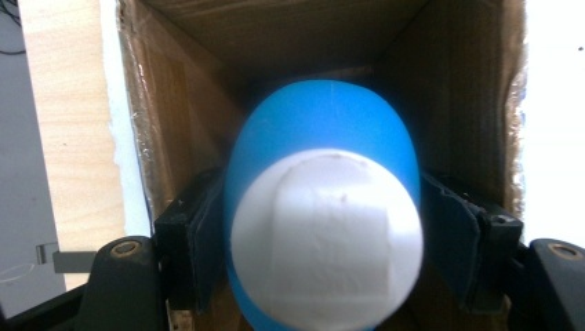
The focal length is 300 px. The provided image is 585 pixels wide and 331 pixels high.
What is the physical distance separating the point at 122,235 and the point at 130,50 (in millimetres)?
258

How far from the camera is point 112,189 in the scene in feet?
0.91

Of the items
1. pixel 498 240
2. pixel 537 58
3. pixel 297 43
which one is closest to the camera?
pixel 498 240

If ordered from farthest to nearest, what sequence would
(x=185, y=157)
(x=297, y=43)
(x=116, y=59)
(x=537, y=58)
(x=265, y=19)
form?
(x=116, y=59)
(x=537, y=58)
(x=297, y=43)
(x=265, y=19)
(x=185, y=157)

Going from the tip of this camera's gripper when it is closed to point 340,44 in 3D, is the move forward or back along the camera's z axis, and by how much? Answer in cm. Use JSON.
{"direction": "forward", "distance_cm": 4.2}

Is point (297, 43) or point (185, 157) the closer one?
point (185, 157)

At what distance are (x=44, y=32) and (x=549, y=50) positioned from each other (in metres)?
0.42

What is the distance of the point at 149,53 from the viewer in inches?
3.22

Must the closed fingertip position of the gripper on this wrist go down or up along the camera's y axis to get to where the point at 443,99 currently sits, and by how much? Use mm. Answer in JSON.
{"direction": "up", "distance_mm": 31}

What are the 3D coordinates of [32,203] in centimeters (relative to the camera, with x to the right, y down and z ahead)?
(-90.3, 13.0, 102.9)

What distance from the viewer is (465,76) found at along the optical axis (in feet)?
0.30

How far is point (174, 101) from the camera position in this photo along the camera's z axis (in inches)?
3.72

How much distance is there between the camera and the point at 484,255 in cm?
6.5

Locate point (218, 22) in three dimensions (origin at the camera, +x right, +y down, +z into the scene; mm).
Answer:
(-25, -49, 102)

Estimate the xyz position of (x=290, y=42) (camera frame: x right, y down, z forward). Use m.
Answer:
(-0.001, -0.056, 0.135)

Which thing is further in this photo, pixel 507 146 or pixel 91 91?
pixel 91 91

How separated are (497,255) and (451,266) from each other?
13mm

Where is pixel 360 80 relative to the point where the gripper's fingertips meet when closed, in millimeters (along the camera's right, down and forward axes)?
(40, -70, 105)

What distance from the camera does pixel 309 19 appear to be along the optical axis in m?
0.12

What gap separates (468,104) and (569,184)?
21.3 centimetres

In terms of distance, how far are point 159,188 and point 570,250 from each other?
0.310 ft

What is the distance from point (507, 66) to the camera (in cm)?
7.5

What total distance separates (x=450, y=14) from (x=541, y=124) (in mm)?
189

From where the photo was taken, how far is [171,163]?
79 mm

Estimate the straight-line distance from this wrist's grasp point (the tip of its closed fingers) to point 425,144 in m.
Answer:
0.05

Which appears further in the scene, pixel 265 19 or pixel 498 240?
pixel 265 19

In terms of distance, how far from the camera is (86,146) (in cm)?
27.7
